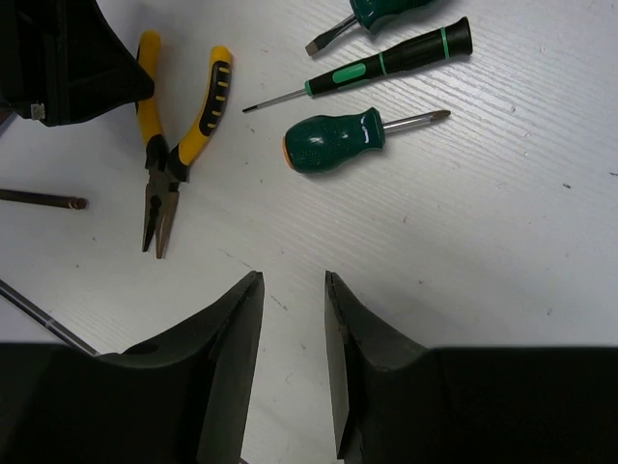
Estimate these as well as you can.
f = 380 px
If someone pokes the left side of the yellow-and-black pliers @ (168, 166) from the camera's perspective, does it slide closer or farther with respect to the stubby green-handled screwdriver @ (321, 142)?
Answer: closer
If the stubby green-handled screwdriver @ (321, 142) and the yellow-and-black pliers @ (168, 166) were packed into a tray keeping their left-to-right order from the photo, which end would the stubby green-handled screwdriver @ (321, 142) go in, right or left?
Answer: right
